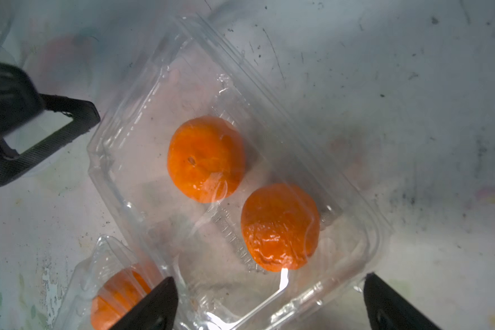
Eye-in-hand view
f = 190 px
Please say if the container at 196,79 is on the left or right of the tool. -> left
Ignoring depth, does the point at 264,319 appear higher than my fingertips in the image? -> no
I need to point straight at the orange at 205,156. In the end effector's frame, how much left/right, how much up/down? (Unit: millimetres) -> 43 mm to the left, then 39 mm up
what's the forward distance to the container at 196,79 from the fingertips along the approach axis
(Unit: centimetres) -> roughly 14.6 cm
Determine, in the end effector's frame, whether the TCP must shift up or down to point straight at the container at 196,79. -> up
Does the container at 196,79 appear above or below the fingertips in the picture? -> above
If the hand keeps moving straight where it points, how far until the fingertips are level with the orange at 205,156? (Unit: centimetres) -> roughly 6.2 cm
